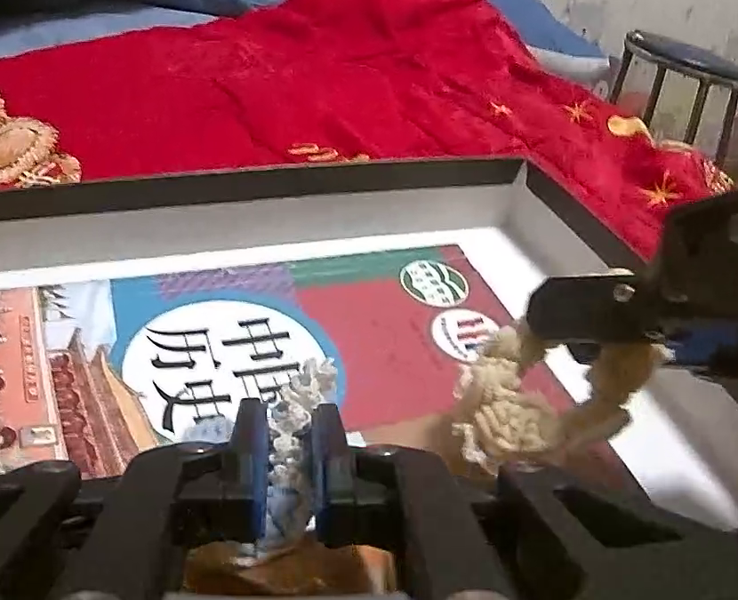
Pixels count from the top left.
How far is the surface at [172, 243] away from the surface at [270, 345]? Use cm. Roughly is fine.
Answer:
7 cm
Give an estimate of the distance between the surface at [676, 273] and the surface at [364, 218]. Use cm. Roughly is fine.
Answer:
19 cm
what's the gap in depth from the surface at [443, 282] to the surface at [525, 14]
Use cm. Roughly is fine.
Answer:
37 cm
